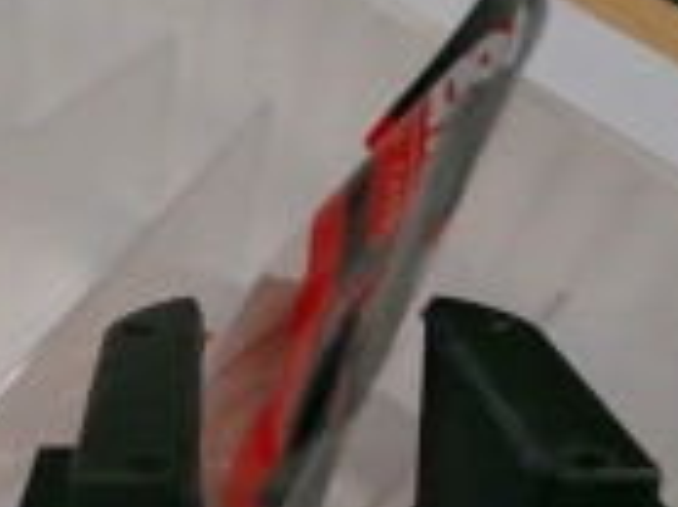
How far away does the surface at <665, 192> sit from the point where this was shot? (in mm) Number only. 198
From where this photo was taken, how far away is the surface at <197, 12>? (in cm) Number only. 24.1
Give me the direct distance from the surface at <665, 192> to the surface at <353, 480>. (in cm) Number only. 9.6
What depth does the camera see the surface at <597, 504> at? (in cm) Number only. 7.4
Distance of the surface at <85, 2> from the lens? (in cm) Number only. 26.0
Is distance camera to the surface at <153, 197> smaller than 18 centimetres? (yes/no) no
